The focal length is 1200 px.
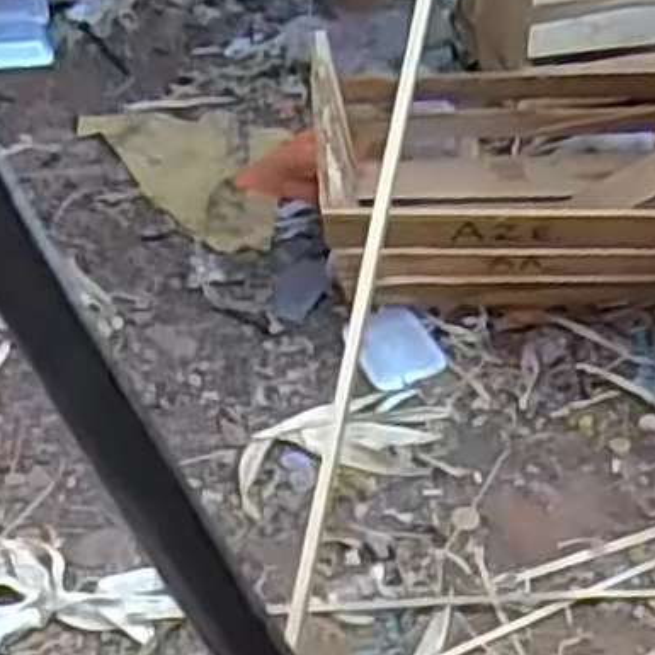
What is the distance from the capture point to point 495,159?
221.8cm

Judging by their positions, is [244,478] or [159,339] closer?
[244,478]

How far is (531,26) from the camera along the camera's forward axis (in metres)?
2.162

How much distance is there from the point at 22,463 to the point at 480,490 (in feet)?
2.229

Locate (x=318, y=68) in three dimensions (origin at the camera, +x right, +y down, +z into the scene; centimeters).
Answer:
(-1.3, -40.1, 191.9)

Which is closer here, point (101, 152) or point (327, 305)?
point (327, 305)

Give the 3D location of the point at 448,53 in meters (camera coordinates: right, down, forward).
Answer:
(0.247, -0.554, 2.500)

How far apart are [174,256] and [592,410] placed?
80.1 centimetres

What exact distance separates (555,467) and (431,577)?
0.901 ft

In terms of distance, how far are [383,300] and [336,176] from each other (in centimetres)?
28.1

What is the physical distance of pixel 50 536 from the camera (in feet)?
5.469

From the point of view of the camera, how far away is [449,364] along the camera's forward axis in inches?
74.54

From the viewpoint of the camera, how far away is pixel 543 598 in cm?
155.9

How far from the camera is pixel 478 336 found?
1956 millimetres

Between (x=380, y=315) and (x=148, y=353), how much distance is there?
380mm

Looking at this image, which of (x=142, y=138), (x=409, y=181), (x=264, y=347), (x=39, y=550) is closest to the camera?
(x=39, y=550)

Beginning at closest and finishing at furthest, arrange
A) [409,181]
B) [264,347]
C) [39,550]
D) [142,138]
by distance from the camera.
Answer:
[39,550] < [264,347] < [409,181] < [142,138]

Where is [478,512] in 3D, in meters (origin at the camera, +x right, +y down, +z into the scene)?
(0.215, 0.263, 1.681)

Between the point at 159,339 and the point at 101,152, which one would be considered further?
the point at 101,152

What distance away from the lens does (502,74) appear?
2.237 metres

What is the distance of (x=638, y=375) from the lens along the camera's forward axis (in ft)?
6.153

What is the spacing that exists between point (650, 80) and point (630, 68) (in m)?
0.045

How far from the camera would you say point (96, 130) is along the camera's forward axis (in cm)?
246.0
